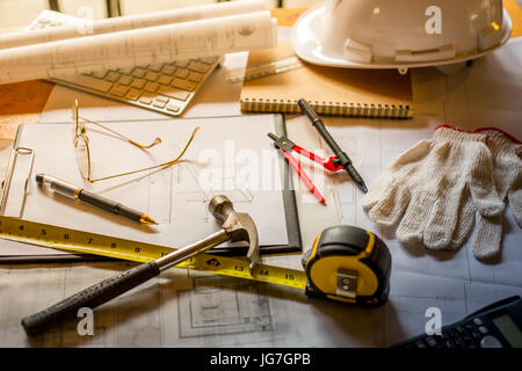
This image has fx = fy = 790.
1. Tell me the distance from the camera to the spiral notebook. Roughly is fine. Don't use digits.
forty-one inches
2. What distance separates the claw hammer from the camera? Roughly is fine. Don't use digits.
thirty-two inches
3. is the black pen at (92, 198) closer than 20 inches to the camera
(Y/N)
N
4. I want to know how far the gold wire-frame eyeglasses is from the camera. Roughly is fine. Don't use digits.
thirty-eight inches
